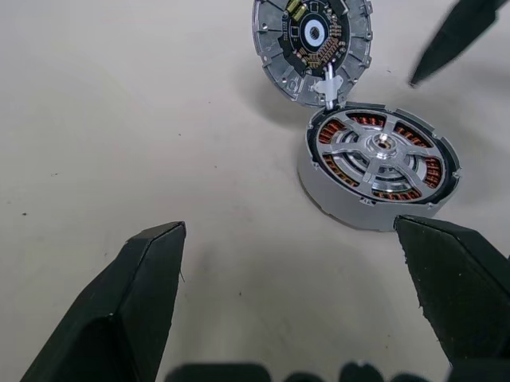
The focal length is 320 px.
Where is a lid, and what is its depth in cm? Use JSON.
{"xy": [312, 43], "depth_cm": 19.9}
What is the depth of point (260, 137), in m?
0.216
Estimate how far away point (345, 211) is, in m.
0.173
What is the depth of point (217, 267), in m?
0.153
